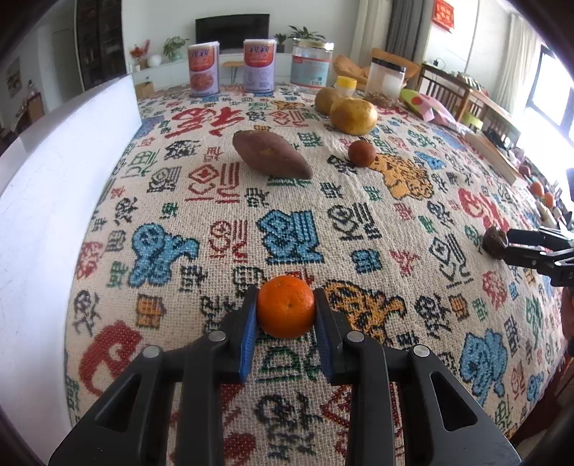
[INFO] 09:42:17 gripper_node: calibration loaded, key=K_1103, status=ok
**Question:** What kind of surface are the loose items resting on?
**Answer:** They are resting on a table covered with a busy, multicoloured pattern.

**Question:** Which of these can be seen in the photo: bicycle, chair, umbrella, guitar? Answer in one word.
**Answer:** Chair

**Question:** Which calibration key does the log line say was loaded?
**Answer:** The log line says the key K_1103 was loaded.

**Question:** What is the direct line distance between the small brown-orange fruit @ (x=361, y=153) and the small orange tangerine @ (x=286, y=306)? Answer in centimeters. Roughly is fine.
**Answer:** The distance from the small brown-orange fruit @ (x=361, y=153) to the small orange tangerine @ (x=286, y=306) is 18 centimetres.

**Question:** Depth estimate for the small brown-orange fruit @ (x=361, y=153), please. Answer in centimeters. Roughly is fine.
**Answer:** The small brown-orange fruit @ (x=361, y=153) is at a depth of 21 centimetres.

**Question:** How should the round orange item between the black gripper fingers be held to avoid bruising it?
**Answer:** Gently, with light pressure

